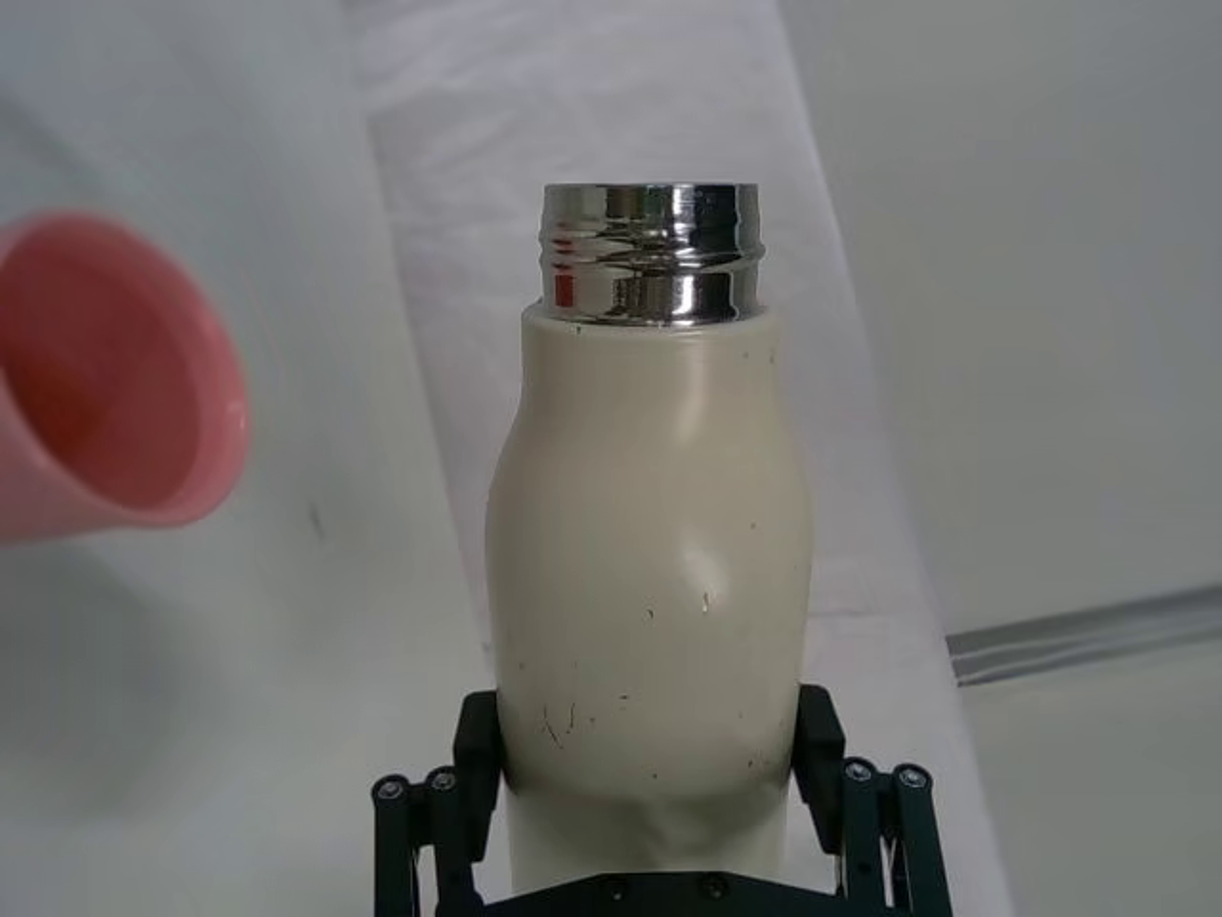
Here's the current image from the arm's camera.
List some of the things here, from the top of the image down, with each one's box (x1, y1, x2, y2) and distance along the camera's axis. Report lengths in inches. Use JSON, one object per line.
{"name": "white cloth", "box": [346, 0, 1012, 917], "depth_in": 22.9}
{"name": "pink cup", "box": [0, 212, 248, 544], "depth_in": 7.4}

